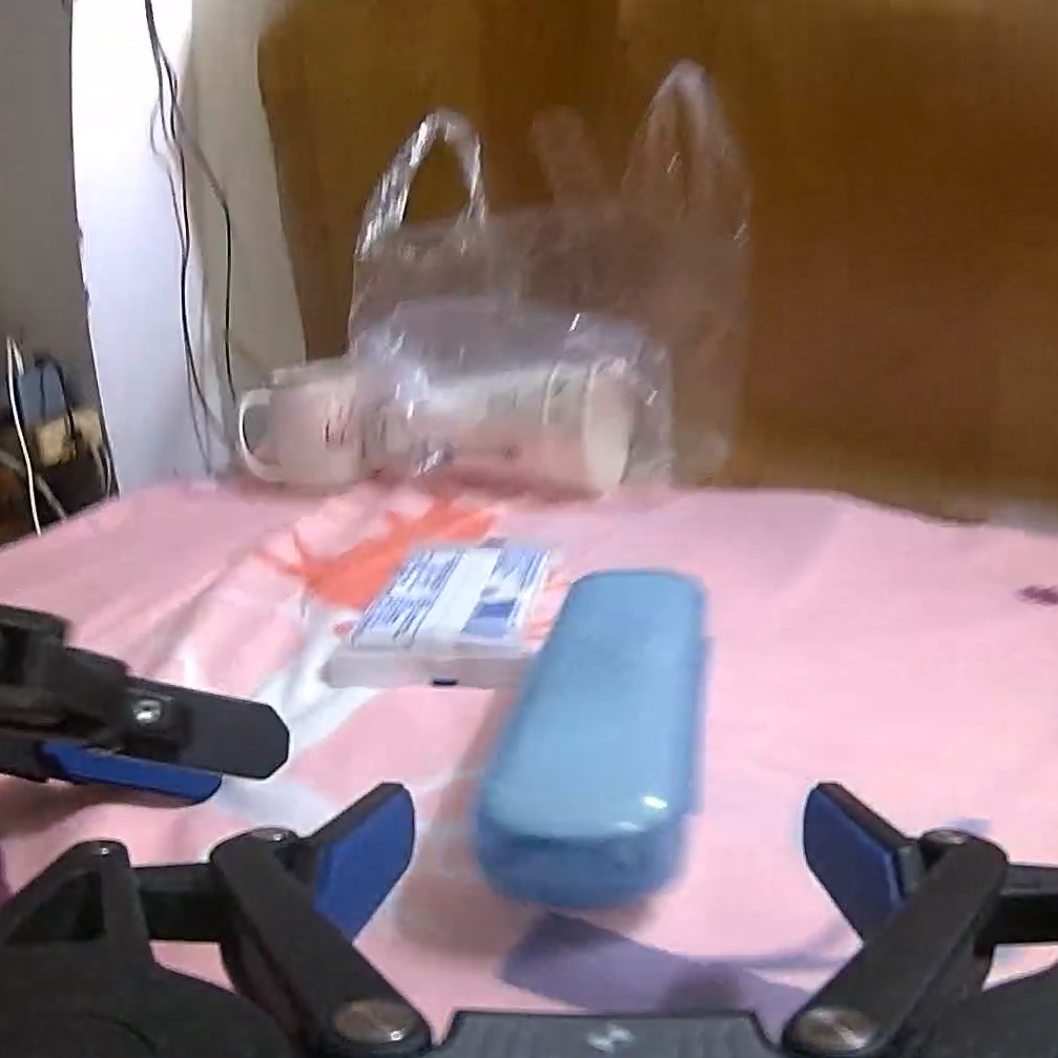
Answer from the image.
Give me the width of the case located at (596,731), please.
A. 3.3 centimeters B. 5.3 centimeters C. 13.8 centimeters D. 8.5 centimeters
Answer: B
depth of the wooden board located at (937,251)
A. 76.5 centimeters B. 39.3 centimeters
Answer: B
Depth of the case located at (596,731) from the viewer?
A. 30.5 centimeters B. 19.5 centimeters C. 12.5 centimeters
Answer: B
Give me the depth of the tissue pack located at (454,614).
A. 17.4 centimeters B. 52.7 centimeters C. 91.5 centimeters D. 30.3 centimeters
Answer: D
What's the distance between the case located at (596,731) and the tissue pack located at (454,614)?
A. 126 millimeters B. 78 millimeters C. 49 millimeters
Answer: A
